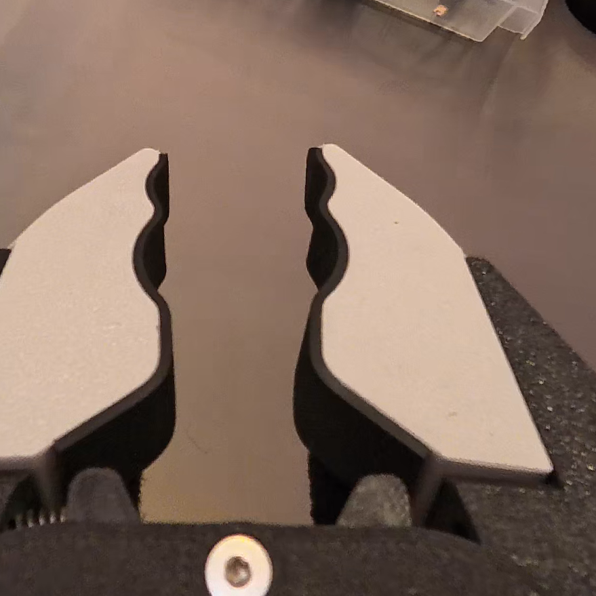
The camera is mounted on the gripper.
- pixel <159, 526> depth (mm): 57
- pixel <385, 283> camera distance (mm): 90
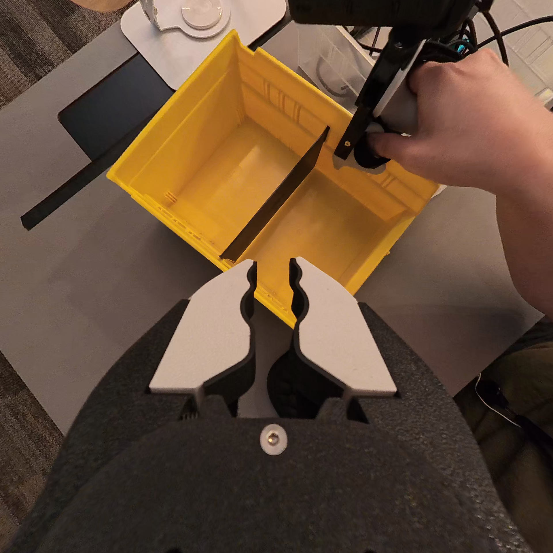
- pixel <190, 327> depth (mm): 81
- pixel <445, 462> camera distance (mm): 50
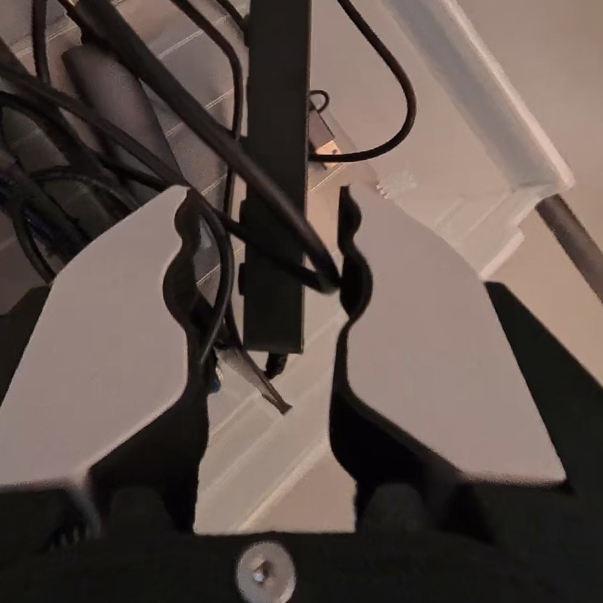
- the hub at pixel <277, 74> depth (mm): 160
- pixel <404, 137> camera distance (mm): 235
